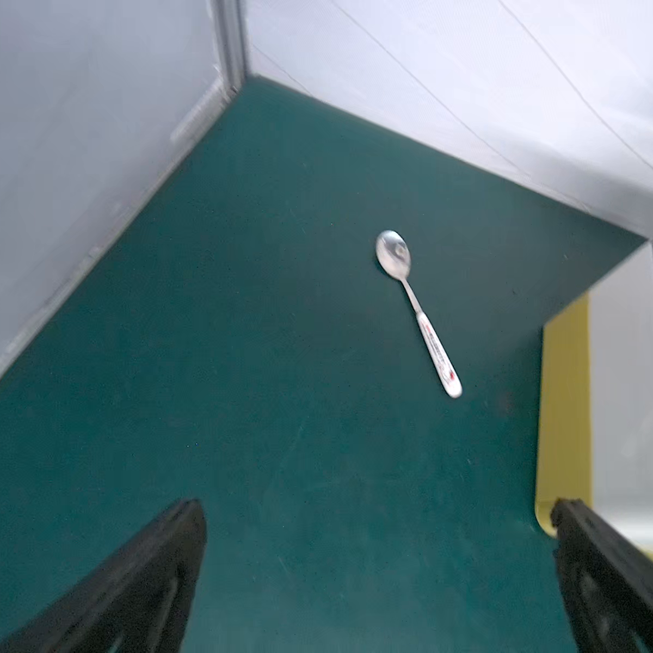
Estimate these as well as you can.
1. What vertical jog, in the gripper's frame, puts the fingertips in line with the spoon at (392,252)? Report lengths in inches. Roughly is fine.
1 in down.
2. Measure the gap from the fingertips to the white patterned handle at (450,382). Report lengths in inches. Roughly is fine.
10 in.
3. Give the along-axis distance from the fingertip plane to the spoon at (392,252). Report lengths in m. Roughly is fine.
0.31 m.
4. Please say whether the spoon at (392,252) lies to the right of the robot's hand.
Yes.
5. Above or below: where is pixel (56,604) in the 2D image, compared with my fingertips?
Below.
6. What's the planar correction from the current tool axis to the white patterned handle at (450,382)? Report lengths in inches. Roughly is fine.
3 in to the right, then 5 in down.
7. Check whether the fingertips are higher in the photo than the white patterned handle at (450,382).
No.
